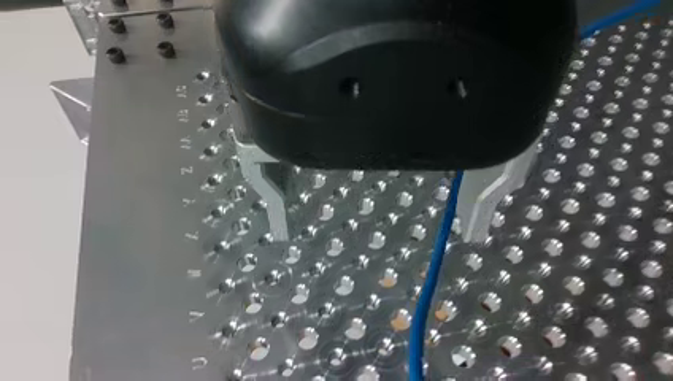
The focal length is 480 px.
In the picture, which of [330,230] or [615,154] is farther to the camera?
[615,154]

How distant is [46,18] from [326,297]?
347 millimetres

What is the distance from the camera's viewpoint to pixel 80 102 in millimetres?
296

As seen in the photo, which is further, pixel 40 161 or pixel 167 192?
pixel 40 161

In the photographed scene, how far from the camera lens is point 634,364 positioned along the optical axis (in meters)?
0.20

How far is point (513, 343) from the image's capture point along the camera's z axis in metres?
0.20

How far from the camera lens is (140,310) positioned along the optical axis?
0.665 feet

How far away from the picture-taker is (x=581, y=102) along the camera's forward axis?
28.6cm

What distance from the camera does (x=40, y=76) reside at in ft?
1.19

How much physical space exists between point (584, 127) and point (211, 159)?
0.680 ft

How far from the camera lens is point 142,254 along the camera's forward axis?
0.714 ft

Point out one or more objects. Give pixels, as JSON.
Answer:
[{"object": "blue cable", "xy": [432, 269]}]

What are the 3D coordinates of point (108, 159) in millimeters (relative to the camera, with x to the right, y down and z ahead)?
(-120, -24, 248)

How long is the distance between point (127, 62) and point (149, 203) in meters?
0.11

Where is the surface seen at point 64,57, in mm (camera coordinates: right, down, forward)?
(-215, -114, 374)

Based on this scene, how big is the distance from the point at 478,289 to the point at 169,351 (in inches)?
5.22

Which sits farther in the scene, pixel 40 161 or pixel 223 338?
pixel 40 161

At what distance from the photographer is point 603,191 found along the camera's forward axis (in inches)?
9.77
